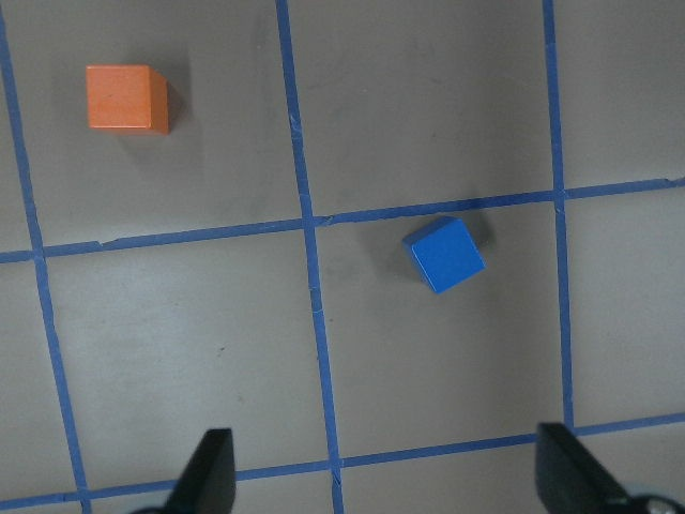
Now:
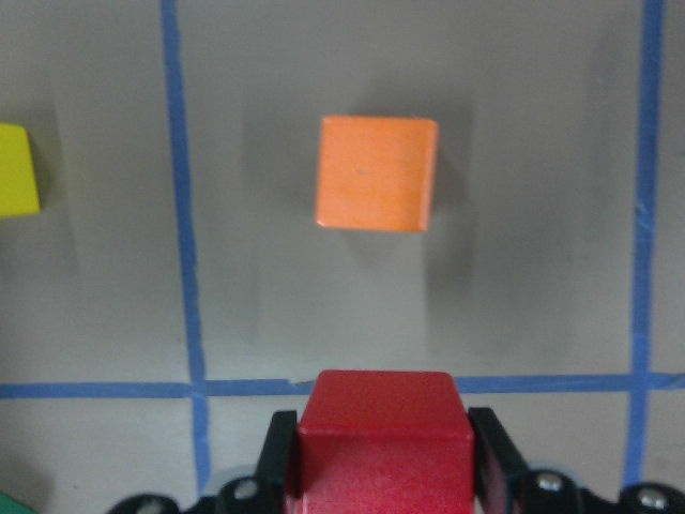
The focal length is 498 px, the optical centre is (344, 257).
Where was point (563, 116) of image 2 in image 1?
[243, 67]
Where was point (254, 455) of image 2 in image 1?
[82, 296]
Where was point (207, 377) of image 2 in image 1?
[43, 244]
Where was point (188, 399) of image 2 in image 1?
[32, 261]
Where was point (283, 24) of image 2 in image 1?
[71, 17]
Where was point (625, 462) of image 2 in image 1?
[307, 271]
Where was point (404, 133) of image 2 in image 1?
[131, 73]
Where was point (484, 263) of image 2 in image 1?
[209, 157]
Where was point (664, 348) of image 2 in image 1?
[318, 200]
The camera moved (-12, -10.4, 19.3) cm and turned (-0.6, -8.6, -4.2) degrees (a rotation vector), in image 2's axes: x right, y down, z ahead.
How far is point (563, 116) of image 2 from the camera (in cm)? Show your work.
Match in image 1: (243, 67)
Lens distortion: small
Corrected for the turn = (243, 67) rotated by (0.6, 8.6, 4.2) degrees = (333, 60)
Shift in x = 333 − 563 = -230 px
Pixels from centre = 333 − 344 = -11 px
Depth = (focal length × move right − pixels from centre × move ahead) ÷ shift = (498 × (-12) − (-11) × 19.3) ÷ (-230) = (-5976 − (-212.3)) ÷ (-230) = -5763.7 ÷ (-230) = 25.1 cm
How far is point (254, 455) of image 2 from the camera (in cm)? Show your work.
Match in image 1: (82, 296)
Lens distortion: small
Corrected for the turn = (82, 296) rotated by (0.6, 8.6, 4.2) degrees = (169, 273)
Shift in y = 273 − 455 = -182 px
Pixels from centre = 273 − 257 = 16 px
Depth = (focal length × move down − pixels from centre × move ahead) ÷ shift = (498 × (-10.4) − 16 × 19.3) ÷ (-182) = (-5179.2 − 308.8) ÷ (-182) = -5488 ÷ (-182) = 30.2 cm
